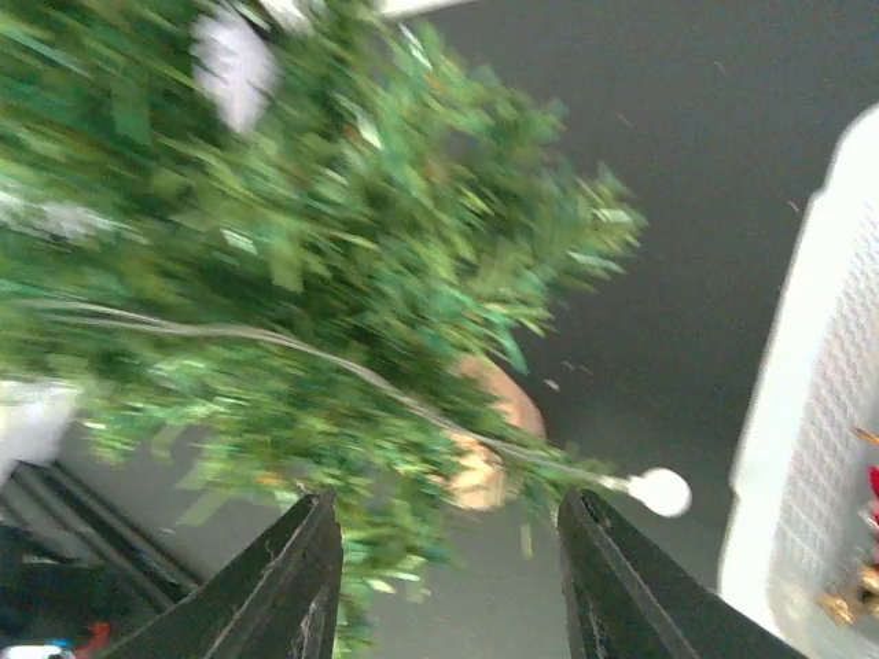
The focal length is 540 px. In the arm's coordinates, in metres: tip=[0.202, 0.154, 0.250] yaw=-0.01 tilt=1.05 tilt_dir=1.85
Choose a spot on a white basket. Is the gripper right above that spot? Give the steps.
White basket: pixel (801, 463)
Spot straight below the gripper: (653, 603)
Gap right in the picture ≈ 0.077 m
Gap up in the picture ≈ 0.043 m
Picture right, in the arm's axes = (cos(yaw), sin(yaw)) = (cos(-0.01), sin(-0.01)) = (1.000, -0.010)
Picture up, in the arm's axes = (-sin(yaw), cos(yaw)) = (0.010, 1.000)
Move = gap right · picture right + gap up · picture up = 0.077 · (1.000, -0.010) + 0.043 · (0.010, 1.000) = (0.077, 0.042) m
Target = tip + move = (0.202, 0.154) + (0.077, 0.042) = (0.279, 0.196) m
Length of the move = √(0.077² + 0.042²) = 0.088 m
Lined up (within 0.02 m)? 0.088 ≥ 0.02, so no
